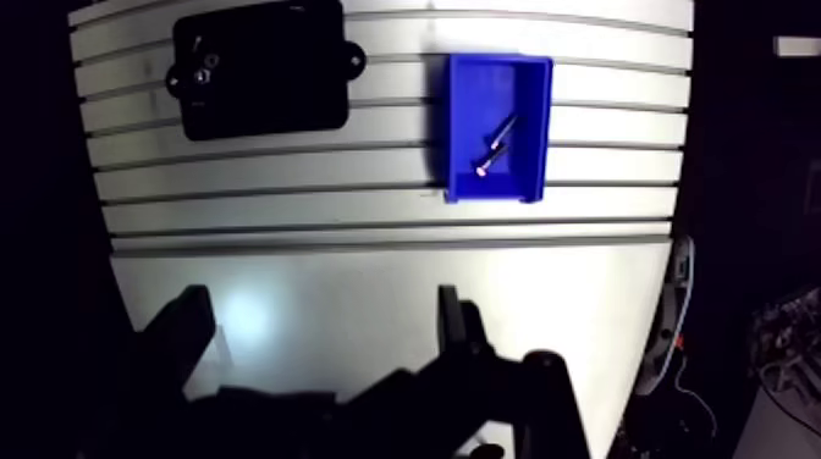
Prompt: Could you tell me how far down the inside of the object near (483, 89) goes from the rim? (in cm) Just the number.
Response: 7

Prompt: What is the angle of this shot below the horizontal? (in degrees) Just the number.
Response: 68

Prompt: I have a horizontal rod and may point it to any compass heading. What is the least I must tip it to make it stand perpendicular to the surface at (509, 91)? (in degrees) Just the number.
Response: 88

